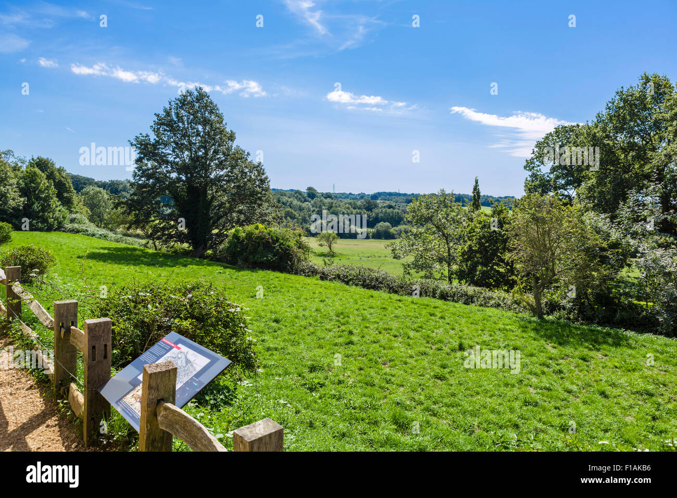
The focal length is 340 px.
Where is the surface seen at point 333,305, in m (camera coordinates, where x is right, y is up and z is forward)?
(-0.21, -2.16, 13.01)

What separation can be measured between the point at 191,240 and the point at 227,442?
1002 inches

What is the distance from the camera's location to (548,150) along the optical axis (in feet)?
108

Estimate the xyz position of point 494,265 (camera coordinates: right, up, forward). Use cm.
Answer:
(894, -97, 1945)

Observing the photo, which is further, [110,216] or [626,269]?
[110,216]

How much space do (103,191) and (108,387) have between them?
93.4 metres

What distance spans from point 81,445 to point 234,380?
245 cm

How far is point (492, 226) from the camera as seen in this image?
1958 centimetres

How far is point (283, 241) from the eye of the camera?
20797 mm

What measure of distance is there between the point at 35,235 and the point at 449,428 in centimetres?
3593

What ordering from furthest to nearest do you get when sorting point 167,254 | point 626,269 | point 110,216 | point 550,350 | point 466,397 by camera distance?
point 110,216
point 167,254
point 626,269
point 550,350
point 466,397

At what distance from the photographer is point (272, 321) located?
35.2 ft

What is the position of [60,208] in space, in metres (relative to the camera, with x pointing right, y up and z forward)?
(-31.97, 4.64, 39.00)

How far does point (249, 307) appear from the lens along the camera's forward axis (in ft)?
39.4

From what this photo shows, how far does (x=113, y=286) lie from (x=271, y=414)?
8.89 m

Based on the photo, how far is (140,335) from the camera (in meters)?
5.38

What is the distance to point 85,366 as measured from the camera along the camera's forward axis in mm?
3713

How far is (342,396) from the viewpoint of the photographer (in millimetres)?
6512

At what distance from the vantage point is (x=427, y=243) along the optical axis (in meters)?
24.0

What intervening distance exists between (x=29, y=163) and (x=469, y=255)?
6157cm
